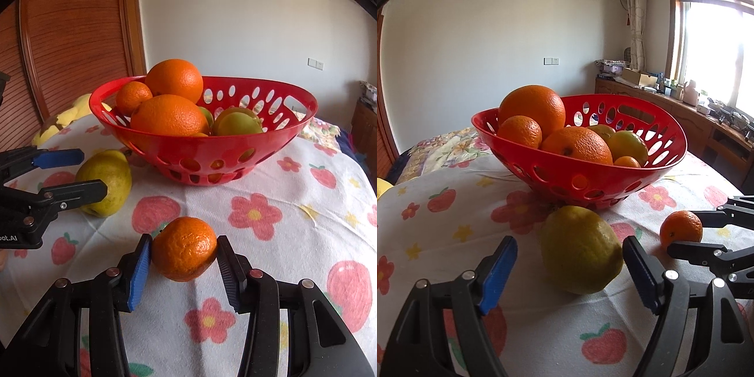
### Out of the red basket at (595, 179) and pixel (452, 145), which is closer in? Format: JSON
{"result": "red basket at (595, 179)"}

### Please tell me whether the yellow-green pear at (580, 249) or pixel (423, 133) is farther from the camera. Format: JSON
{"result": "pixel (423, 133)"}

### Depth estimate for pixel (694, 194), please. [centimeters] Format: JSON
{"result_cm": 22.9}

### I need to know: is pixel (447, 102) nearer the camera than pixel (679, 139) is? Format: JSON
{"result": false}

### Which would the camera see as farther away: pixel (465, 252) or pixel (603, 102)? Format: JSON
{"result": "pixel (603, 102)"}

